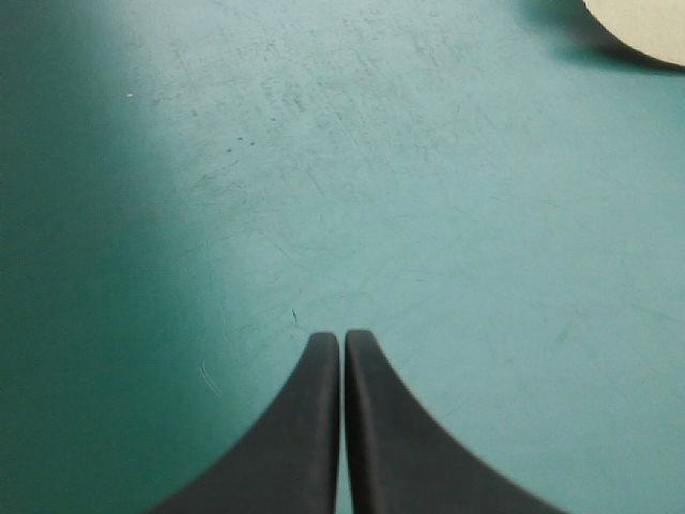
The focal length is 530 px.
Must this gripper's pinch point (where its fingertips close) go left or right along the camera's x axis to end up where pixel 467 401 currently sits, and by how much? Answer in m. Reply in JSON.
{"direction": "right", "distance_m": 0.062}

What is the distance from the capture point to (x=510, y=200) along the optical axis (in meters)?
0.34

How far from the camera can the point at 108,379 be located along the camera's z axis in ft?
0.89

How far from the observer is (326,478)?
67mm

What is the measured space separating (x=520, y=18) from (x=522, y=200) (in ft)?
0.70

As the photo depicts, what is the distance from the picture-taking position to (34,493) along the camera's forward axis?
0.787ft

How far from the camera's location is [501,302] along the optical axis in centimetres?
29.7

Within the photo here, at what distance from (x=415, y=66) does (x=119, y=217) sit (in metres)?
0.25

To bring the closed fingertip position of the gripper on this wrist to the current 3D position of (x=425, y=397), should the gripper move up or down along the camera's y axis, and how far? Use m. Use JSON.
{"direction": "down", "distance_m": 0.052}

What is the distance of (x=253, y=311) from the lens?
295 millimetres

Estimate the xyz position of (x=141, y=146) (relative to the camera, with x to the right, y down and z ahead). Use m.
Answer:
(-0.138, -0.060, 0.375)

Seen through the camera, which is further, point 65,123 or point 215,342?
point 65,123

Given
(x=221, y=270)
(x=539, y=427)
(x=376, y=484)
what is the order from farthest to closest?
1. (x=221, y=270)
2. (x=539, y=427)
3. (x=376, y=484)

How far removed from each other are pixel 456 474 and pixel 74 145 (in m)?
0.38

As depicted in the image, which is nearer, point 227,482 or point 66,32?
point 227,482

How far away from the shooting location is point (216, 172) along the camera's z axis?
35.9 cm

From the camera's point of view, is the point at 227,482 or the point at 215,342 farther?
the point at 215,342

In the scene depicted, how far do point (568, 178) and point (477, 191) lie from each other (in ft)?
0.20

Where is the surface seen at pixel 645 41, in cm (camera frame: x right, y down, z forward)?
(23.0, -14.2, 40.1)

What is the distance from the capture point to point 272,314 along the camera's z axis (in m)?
0.29

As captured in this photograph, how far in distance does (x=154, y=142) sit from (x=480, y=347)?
0.26m

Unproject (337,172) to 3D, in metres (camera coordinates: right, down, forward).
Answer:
(0.000, -0.039, 0.359)

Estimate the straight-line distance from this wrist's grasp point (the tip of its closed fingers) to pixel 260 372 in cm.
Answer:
16.4

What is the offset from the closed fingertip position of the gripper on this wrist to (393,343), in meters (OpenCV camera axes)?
(0.028, 0.029, 0.163)

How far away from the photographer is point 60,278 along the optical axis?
30.8cm

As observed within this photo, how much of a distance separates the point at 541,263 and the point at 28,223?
1.030 ft

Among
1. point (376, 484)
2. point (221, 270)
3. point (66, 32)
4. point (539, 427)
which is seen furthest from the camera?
point (66, 32)
